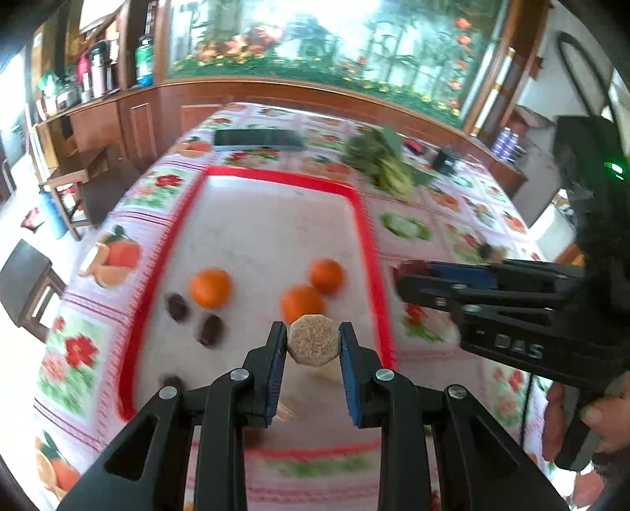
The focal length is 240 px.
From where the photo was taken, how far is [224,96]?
3.094 ft

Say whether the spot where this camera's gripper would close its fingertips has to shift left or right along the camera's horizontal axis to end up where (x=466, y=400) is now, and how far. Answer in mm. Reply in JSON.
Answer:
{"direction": "right", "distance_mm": 49}

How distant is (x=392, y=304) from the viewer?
24.1 centimetres

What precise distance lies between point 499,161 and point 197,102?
1779mm

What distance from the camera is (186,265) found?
215 millimetres

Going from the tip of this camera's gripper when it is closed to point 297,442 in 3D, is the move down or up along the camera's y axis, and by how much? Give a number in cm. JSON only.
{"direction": "down", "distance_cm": 9.5}

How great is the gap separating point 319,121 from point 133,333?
22.20 inches

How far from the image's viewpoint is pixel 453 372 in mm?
203

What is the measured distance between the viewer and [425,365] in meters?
0.204

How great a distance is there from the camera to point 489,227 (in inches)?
15.98

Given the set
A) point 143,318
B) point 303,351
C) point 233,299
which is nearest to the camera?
point 303,351

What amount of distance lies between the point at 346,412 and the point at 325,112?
1.277m

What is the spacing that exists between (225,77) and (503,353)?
1351 millimetres

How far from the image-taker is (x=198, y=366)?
0.163 m

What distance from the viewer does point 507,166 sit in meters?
1.085

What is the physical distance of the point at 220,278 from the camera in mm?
185

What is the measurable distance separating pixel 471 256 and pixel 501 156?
1398 mm

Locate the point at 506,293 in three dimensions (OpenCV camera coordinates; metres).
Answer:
(0.090, 0.013, 0.086)

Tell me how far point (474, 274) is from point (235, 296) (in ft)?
0.631

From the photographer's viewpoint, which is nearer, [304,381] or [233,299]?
[304,381]

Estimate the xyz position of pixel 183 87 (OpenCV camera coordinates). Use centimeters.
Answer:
(-65.4, -90.6, 85.3)

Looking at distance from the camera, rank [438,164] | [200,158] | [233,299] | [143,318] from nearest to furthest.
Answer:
1. [143,318]
2. [233,299]
3. [200,158]
4. [438,164]

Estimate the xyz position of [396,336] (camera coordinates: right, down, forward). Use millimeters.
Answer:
(82, 68, 219)

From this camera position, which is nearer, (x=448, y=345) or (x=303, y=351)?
(x=303, y=351)

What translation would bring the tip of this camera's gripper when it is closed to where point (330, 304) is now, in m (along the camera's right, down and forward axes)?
(0.017, 0.001, 0.093)

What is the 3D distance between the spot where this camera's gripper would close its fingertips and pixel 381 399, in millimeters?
67

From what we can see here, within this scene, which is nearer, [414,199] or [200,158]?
[200,158]
